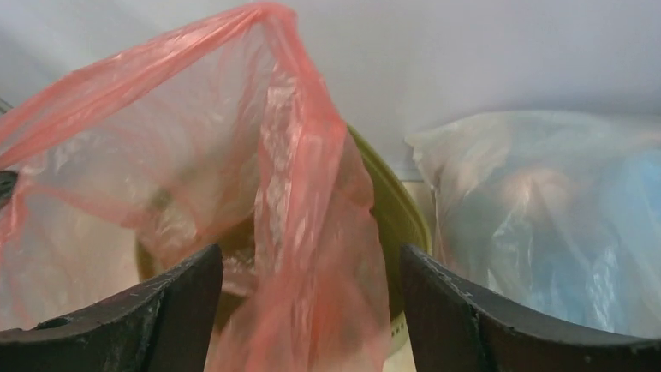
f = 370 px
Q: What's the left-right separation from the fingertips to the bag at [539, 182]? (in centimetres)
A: Just about 21.2 centimetres to the right.
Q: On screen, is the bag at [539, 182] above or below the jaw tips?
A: The bag at [539, 182] appears above the jaw tips in the photo.
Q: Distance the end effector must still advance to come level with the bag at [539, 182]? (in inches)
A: Roughly 6.1 inches.
